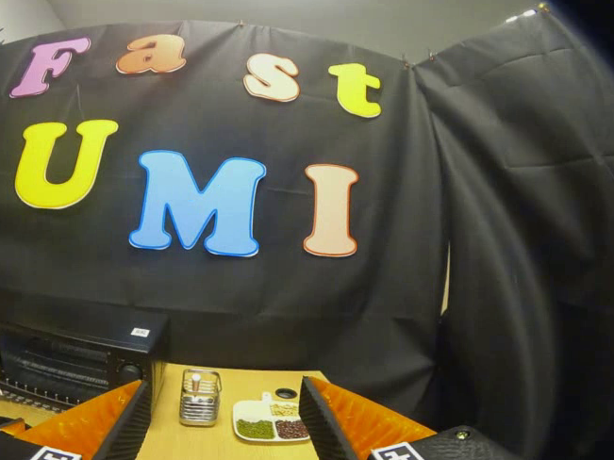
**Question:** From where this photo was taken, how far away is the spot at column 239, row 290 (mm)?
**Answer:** 755 mm

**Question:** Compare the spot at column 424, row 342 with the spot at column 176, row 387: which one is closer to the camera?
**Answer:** The spot at column 176, row 387

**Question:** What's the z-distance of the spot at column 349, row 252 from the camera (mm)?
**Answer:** 870 mm

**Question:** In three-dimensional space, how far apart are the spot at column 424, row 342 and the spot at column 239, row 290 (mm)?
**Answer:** 626 mm

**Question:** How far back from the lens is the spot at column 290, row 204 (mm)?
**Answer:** 835 mm

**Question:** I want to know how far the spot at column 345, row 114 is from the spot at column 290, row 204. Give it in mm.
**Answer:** 419 mm

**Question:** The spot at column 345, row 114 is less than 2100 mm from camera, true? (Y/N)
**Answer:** Y

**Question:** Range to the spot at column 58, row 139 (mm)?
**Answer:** 634 mm

